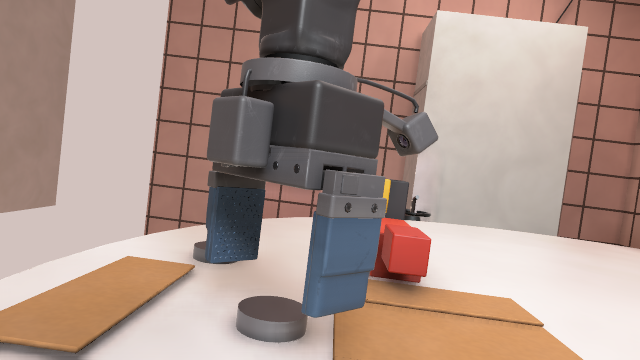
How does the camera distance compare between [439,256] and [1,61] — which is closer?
[439,256]

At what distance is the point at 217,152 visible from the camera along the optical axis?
21.9 cm

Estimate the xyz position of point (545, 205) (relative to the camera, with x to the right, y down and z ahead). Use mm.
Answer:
(1373, 155, 2493)

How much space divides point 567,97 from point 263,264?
2642 mm

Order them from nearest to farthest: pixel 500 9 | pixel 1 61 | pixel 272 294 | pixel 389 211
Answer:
pixel 272 294 < pixel 389 211 < pixel 500 9 < pixel 1 61

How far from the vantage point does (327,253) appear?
0.638ft

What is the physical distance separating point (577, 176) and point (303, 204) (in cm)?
196.2

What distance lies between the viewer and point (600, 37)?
9.403ft

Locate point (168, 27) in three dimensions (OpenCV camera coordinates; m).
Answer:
(-1.107, -1.114, 2.992)

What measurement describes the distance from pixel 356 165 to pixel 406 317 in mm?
136

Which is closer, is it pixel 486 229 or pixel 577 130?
pixel 486 229

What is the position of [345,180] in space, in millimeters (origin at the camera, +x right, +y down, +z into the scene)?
(12, 0, 197)

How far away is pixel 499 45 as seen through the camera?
8.104ft

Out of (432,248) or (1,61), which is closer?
(432,248)

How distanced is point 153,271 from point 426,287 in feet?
0.762

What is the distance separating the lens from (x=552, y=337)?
0.291m

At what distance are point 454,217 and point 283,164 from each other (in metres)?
2.470

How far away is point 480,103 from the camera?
2487 millimetres

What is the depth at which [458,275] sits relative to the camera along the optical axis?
0.457 meters

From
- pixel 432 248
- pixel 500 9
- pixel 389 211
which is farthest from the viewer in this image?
pixel 500 9

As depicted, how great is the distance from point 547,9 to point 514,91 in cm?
88.0

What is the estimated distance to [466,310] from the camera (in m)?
0.318

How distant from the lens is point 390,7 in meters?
2.920
